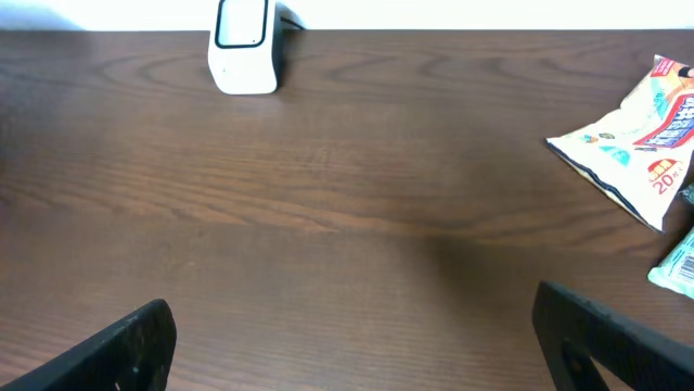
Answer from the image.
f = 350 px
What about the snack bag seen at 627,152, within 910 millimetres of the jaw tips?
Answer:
Yep.
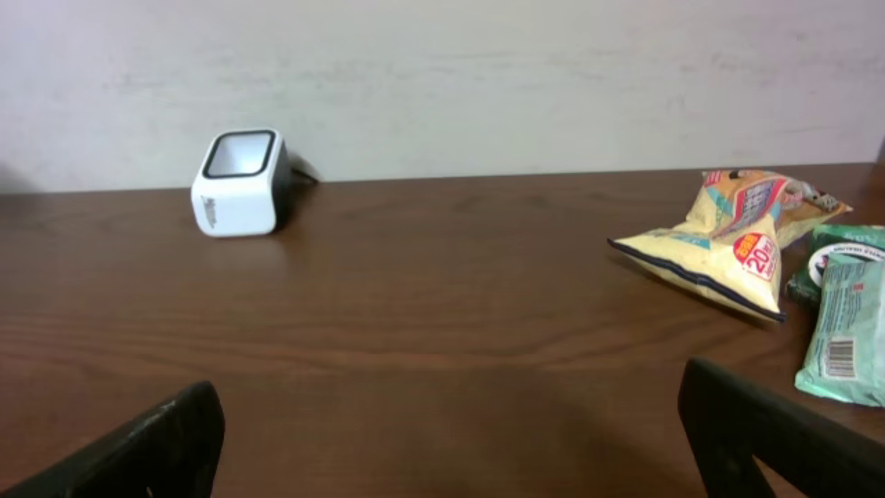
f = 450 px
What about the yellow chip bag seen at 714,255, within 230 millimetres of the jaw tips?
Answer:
Nope.
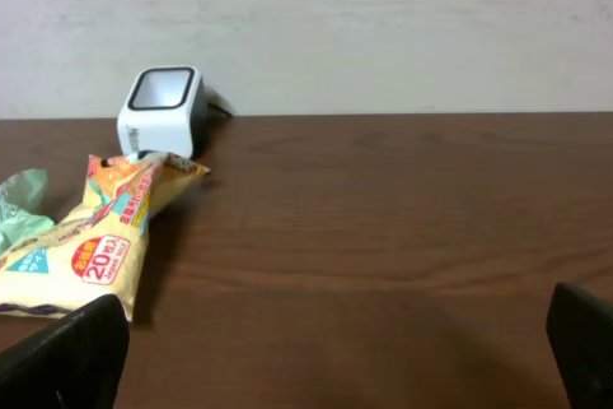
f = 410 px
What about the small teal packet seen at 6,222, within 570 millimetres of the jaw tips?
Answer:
Yep.
